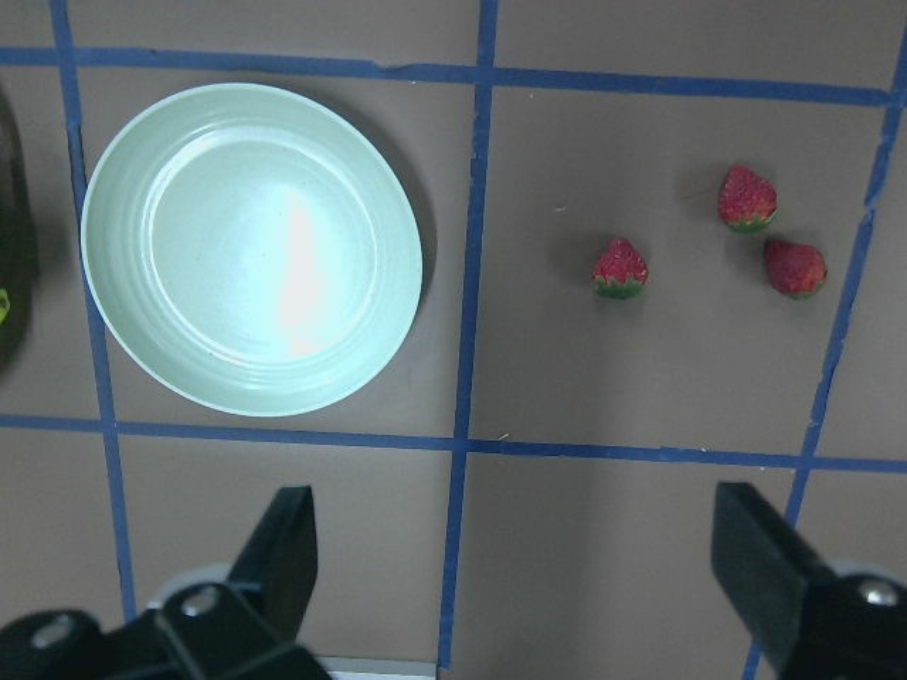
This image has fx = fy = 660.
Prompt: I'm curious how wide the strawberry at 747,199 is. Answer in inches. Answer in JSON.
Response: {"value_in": 1.3}

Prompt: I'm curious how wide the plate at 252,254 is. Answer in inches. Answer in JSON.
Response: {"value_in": 7.8}

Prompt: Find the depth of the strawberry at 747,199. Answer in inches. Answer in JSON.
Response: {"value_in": 14.7}

